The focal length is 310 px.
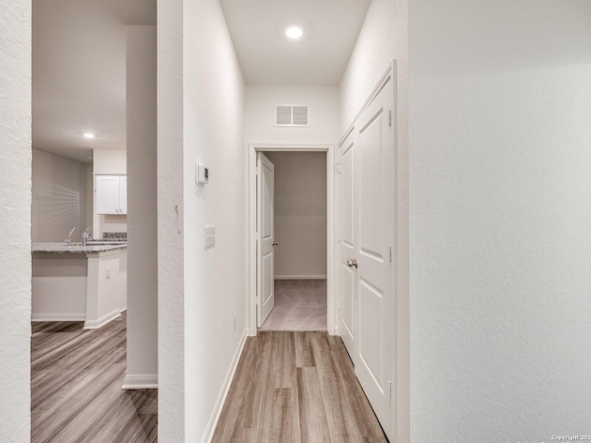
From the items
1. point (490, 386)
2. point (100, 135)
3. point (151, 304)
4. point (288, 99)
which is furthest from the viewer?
point (100, 135)

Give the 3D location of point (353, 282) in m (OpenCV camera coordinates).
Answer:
(0.48, 0.51, 2.63)

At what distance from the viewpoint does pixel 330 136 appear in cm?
333

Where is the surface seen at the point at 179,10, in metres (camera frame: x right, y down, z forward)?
(-0.50, -0.90, 1.35)

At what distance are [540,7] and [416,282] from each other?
4.74 feet

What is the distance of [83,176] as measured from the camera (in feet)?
26.0

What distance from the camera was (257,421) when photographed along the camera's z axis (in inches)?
74.6

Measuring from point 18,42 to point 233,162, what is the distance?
2.08 meters

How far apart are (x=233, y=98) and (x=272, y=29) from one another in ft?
1.96

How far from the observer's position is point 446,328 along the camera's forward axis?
1458 millimetres

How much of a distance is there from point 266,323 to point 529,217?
2.88m

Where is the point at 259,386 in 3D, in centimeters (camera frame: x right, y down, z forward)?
(-26, 121, 231)

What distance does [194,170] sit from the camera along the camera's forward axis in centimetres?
152

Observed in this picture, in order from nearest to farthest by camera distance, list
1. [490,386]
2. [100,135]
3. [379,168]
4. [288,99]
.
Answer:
1. [490,386]
2. [379,168]
3. [288,99]
4. [100,135]

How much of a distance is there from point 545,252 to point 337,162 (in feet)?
6.80

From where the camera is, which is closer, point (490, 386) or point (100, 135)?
point (490, 386)

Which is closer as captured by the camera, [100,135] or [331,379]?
[331,379]

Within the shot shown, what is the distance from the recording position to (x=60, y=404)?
82.9 inches

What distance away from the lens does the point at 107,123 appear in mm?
4754

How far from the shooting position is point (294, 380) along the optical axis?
2.38m

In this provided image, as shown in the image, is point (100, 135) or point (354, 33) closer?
point (354, 33)

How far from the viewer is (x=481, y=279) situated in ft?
4.84

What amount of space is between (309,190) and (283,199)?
57cm
